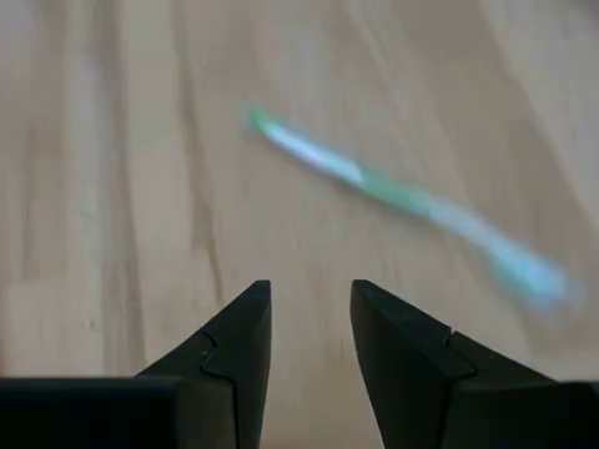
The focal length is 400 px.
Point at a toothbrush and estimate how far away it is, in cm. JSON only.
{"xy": [532, 276], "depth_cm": 18.8}
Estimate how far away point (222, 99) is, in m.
0.257
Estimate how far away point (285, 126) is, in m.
0.242
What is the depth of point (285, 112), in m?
0.245
